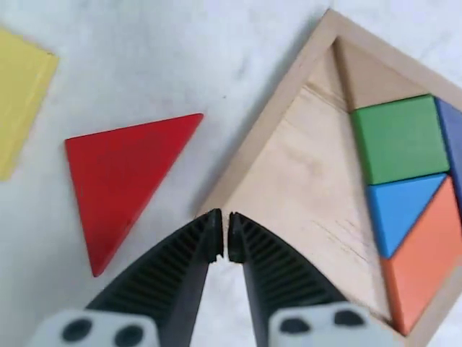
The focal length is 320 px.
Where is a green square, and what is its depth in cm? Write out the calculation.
Position in the image: (398, 133)
Edge pixels: (359, 149), (440, 131)
Size in the image = √((440 − 359)² + (149 − 131)²) = 83 px
Actual size ≈ 3.5 cm
Depth = focal length × actual size ÷ size in the image = 320 × 3.5 ÷ 83 = 13.5 cm
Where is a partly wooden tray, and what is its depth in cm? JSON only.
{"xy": [292, 177], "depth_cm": 15.1}
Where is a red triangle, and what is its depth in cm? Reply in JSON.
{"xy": [119, 166], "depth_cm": 14.9}
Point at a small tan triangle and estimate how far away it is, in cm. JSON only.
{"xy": [371, 83], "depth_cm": 14.6}
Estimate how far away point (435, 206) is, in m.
0.141
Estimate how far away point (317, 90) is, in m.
0.150
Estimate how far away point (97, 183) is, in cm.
14.9
